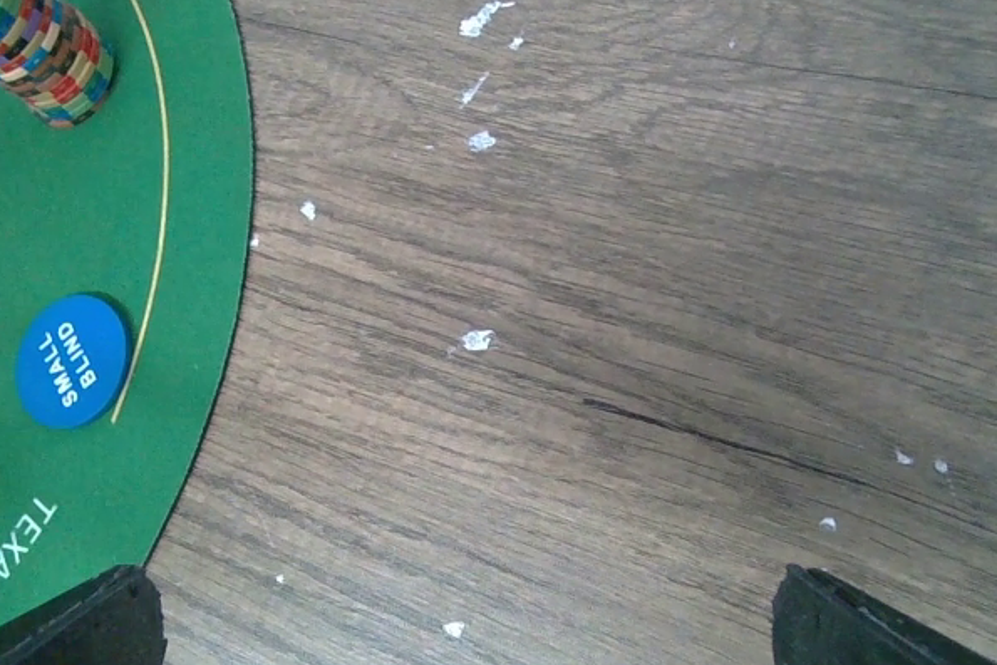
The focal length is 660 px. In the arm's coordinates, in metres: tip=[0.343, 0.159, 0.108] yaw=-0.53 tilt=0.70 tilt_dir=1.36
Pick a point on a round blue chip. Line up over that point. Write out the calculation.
Round blue chip: pixel (72, 359)
Where the gripper would land: (552, 566)
Offset right in the picture ≈ -0.169 m
Offset up in the picture ≈ 0.068 m
Picture right, in the arm's axes = (cos(yaw), sin(yaw)) = (cos(-0.53), sin(-0.53)) = (0.863, -0.506)
Picture up, in the arm's axes = (-sin(yaw), cos(yaw)) = (0.506, 0.863)
Move = offset right × picture right + offset up × picture up = -0.169 × (0.863, -0.506) + 0.068 × (0.506, 0.863) = (-0.111, 0.144) m
New position = tip + move = (0.343, 0.159) + (-0.111, 0.144) = (0.232, 0.303) m
Length of the move = √((-0.111)² + 0.144²) = 0.182 m
Lined up already (within 0.02 m)? 0.182 ≥ 0.02, so no
